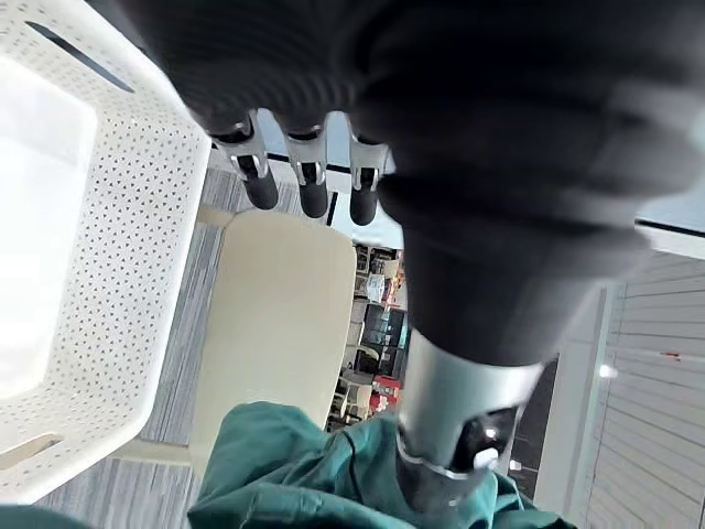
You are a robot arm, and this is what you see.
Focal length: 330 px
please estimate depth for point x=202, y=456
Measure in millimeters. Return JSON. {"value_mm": 447}
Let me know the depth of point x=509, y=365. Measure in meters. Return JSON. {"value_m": 0.071}
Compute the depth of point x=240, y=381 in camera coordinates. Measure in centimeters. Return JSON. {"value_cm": 45.4}
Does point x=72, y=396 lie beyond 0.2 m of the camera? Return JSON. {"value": true}
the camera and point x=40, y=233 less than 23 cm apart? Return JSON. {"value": false}
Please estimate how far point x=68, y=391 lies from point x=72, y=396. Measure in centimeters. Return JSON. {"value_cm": 0.6}
